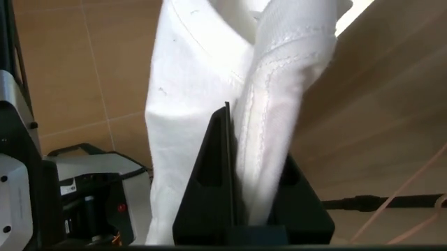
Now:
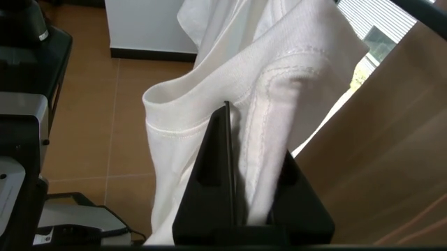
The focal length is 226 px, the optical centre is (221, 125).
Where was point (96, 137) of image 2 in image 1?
[81, 80]
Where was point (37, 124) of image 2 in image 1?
[13, 108]
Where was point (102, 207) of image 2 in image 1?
[113, 153]
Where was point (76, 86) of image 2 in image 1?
[36, 23]
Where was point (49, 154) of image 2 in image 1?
[40, 107]
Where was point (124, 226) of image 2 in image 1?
[140, 166]
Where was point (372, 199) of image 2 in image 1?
[380, 113]
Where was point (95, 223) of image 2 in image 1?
[111, 168]
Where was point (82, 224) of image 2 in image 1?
[99, 171]
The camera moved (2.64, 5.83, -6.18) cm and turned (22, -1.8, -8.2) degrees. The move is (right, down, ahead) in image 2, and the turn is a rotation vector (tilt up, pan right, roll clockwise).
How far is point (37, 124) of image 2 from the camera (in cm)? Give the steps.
Same point in image 1: (13, 108)
Lens distortion: small
Corrected for the turn = (13, 108) rotated by (-22, 1.8, 8.2) degrees = (20, 166)
Disparity in y = 166 - 124 = 42 px
Pixels from centre = 166 - 125 = 41 px
Depth = (focal length × move down - pixels from centre × move ahead) / disparity = (226 × 5.83 - 41 × (-6.18)) / 42 = (1317.58 - (-253.38)) / 42 = 1570.96 / 42 = 37.4 cm
